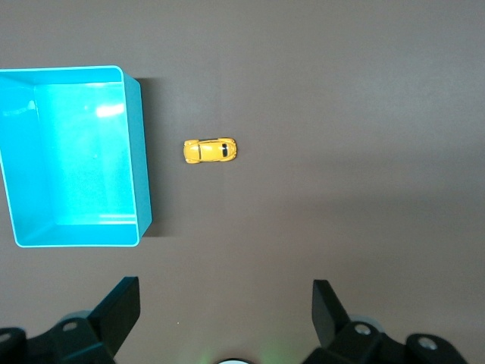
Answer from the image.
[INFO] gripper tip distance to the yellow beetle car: 17.0 inches
